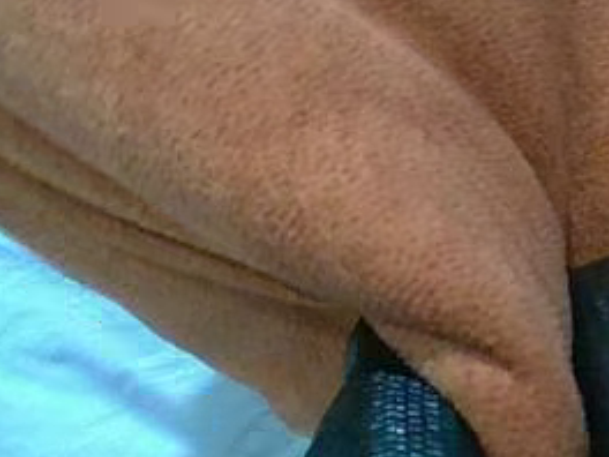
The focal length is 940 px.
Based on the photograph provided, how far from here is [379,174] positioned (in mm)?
68

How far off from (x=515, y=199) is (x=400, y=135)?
0.036 ft

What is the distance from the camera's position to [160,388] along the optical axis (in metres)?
0.517

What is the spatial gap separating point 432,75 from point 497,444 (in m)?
0.032

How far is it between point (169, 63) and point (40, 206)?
0.112 feet

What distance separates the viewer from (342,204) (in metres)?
0.067

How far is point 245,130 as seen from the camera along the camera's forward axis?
70 mm

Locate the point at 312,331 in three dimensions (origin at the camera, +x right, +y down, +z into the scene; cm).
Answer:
(0.1, 1.0, 9.2)

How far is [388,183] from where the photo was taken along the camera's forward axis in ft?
0.222

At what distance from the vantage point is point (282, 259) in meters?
0.069

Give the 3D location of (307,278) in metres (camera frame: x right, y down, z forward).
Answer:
(0.000, 0.004, 0.069)

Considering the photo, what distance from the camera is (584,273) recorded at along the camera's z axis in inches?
3.11

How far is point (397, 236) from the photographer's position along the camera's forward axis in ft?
0.215

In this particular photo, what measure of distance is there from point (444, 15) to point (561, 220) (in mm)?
24

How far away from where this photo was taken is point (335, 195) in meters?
0.067

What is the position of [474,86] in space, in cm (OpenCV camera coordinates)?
(1.6, -1.3, 8.6)
